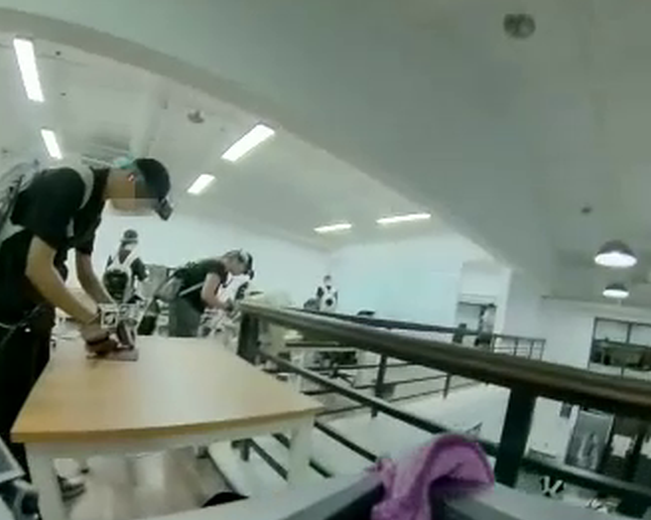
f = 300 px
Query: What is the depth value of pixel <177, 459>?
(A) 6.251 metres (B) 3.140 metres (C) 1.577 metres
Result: (C) 1.577 metres
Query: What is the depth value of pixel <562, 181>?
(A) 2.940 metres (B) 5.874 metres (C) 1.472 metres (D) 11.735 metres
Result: (A) 2.940 metres
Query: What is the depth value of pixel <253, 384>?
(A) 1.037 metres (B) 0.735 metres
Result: (A) 1.037 metres
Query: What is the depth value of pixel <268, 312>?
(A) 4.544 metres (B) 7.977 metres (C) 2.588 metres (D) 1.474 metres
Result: (D) 1.474 metres
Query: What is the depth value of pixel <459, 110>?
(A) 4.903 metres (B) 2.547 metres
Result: (B) 2.547 metres
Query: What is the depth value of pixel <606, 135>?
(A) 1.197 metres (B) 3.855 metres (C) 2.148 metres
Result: (C) 2.148 metres
